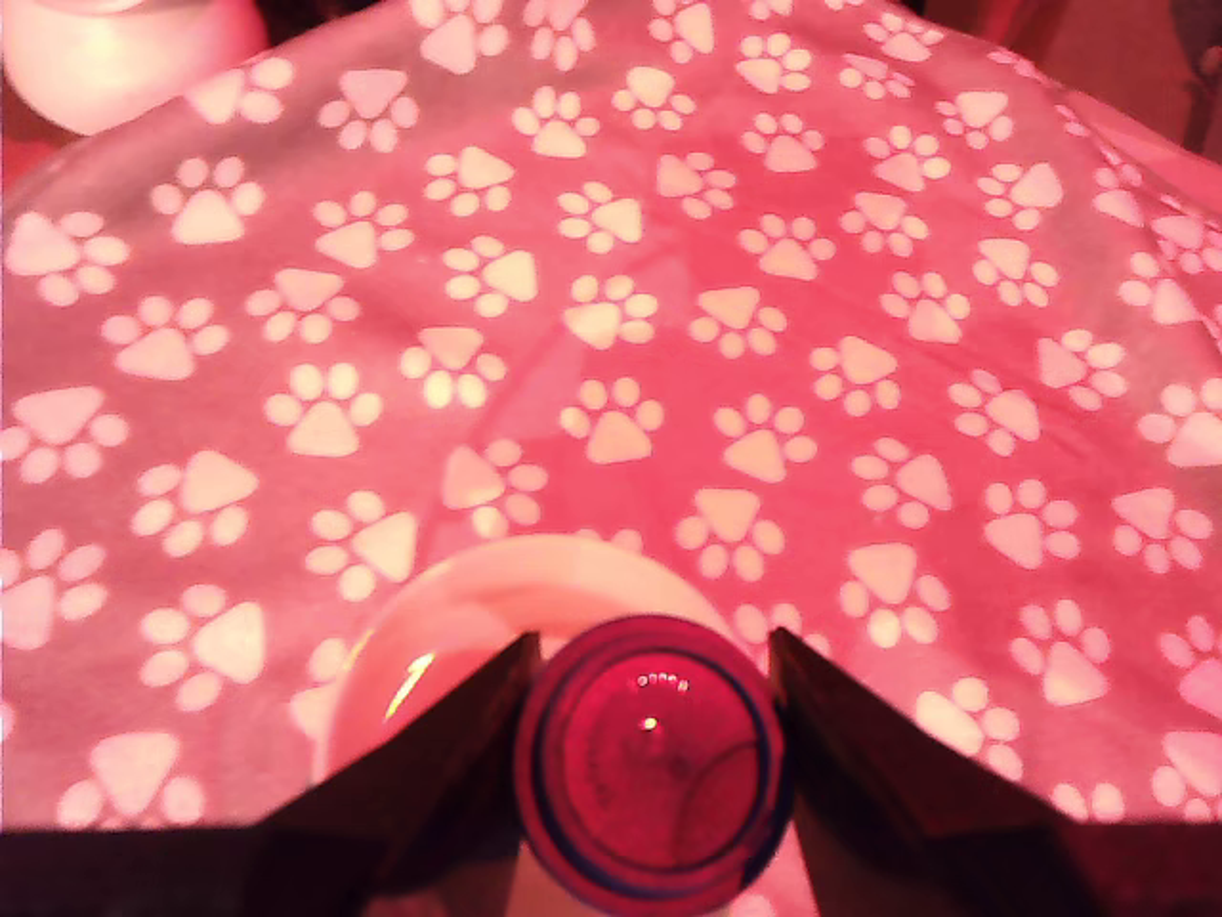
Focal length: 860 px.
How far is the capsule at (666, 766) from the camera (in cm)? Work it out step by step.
Real size ≈ 3.3 cm
Edges: (512, 766), (785, 766)
Size in the image = 785 − 512 = 273 px
Distance from the camera = focal length × real size / size in the image = 860 × 3.3 / 273 = 10.4 cm
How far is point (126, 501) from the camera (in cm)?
24.4
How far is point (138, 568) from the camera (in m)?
0.236
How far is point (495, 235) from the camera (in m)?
0.304
